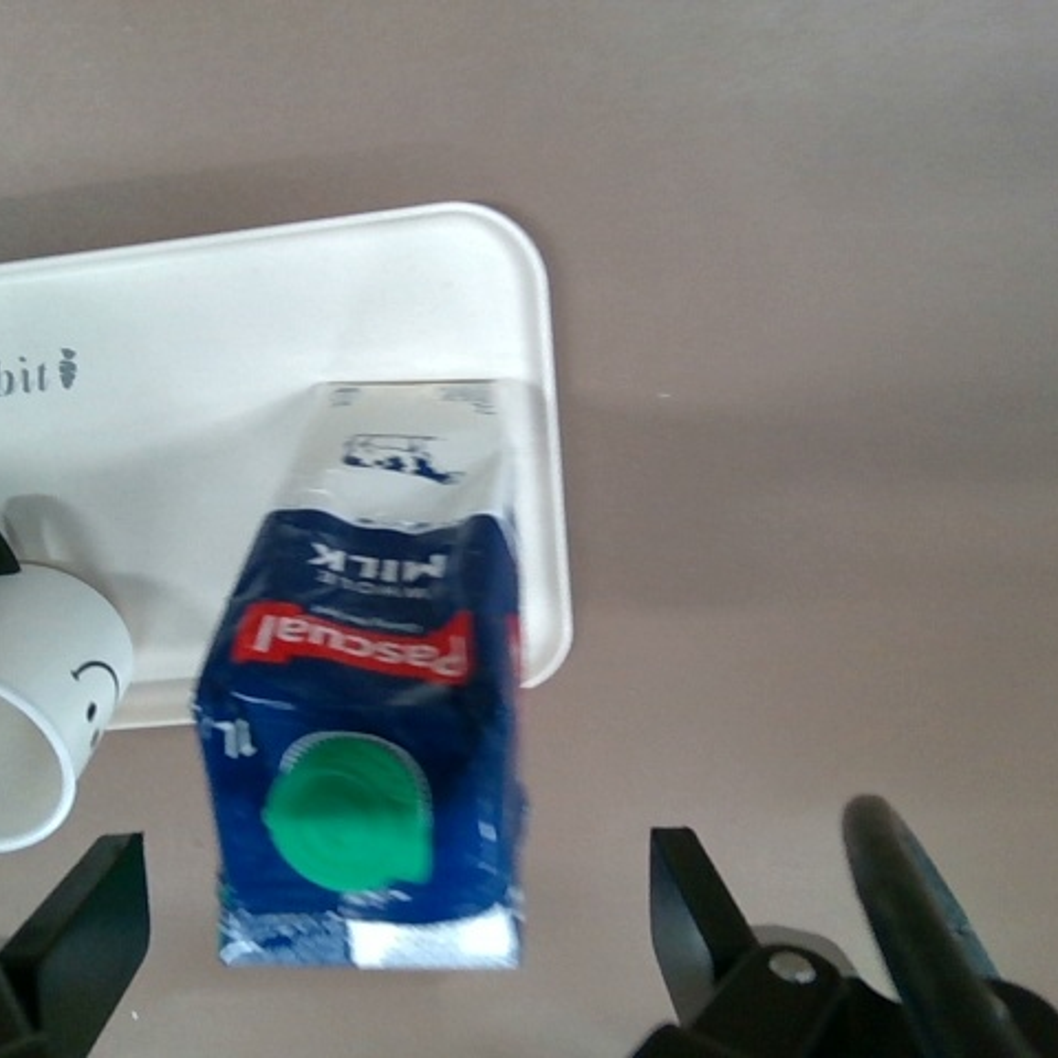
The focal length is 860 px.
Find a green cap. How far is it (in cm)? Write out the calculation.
Location: (349, 799)
Endpoints: (265, 813), (428, 813)
Apparent size = 428 − 265 = 163 px
Actual size ≈ 3.4 cm
Depth = focal length × actual size ÷ apparent size = 860 × 3.4 ÷ 163 = 17.9 cm
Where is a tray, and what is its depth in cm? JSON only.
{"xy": [104, 402], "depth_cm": 34.8}
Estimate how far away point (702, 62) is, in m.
0.294
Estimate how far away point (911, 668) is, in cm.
41.0
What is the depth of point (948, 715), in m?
0.423
